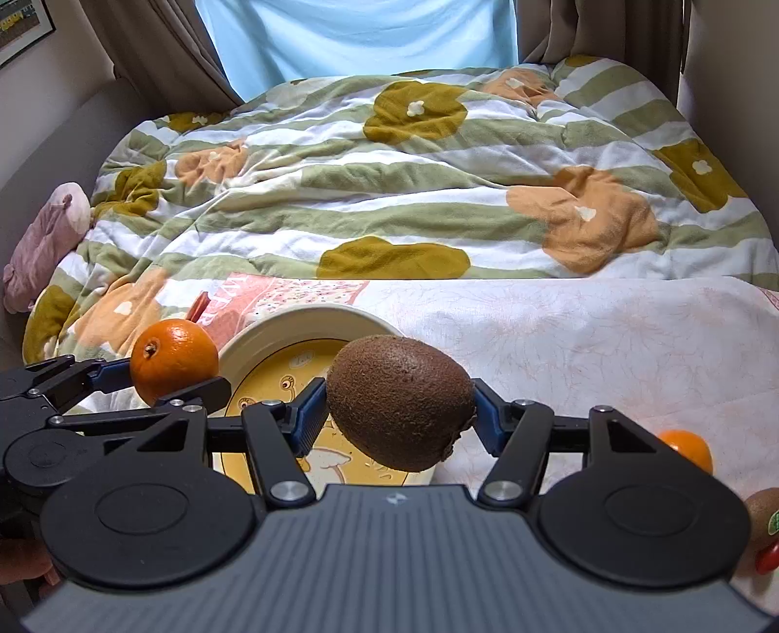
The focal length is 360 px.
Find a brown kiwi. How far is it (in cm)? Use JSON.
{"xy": [400, 400], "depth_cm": 11.0}
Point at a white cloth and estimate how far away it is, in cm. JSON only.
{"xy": [609, 341], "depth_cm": 25.4}
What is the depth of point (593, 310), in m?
0.273
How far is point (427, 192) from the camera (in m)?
0.638
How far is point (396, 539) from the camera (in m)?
0.046
